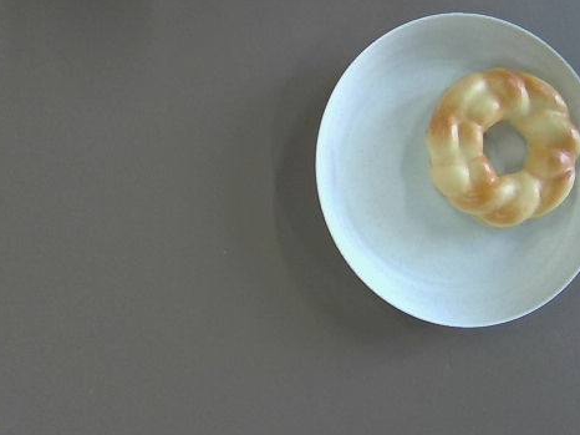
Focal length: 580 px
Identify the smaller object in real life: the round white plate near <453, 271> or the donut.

the donut

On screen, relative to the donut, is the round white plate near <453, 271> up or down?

down

